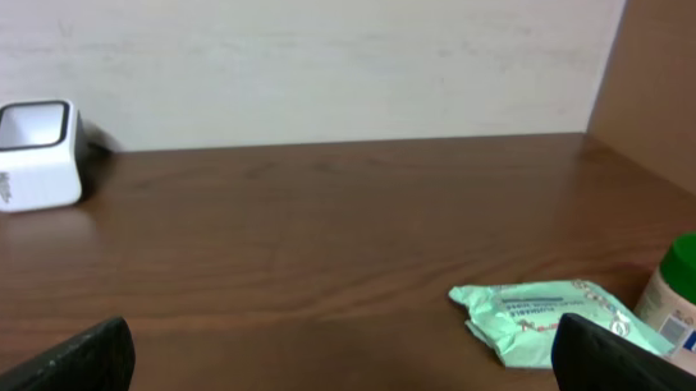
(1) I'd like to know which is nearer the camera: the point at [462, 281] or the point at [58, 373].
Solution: The point at [58, 373]
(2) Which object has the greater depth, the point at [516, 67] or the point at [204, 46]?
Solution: The point at [516, 67]
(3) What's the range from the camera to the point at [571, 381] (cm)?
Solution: 9.0 centimetres
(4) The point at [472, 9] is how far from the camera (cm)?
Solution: 57.5 centimetres
